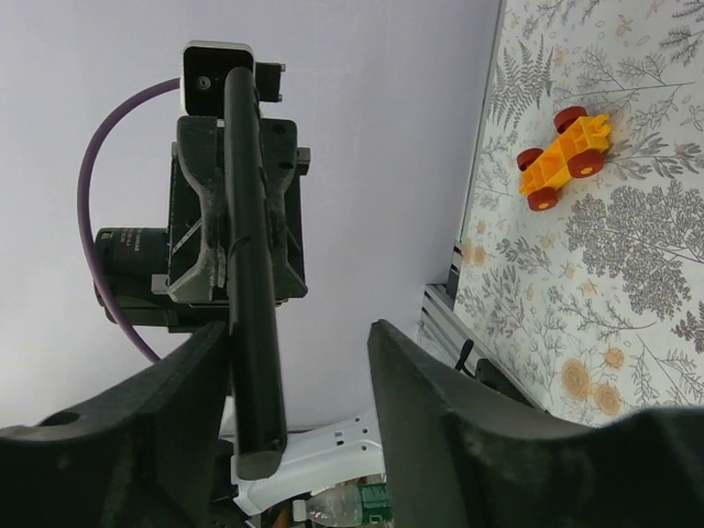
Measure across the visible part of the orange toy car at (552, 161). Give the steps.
Actual size ≈ 10.6 cm
Endpoints: (520, 187), (607, 119)
Size in the image = √((607 - 520)² + (187 - 119)²) = 110 px
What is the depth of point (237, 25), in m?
0.625
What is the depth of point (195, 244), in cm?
22.2
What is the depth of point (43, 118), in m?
0.634
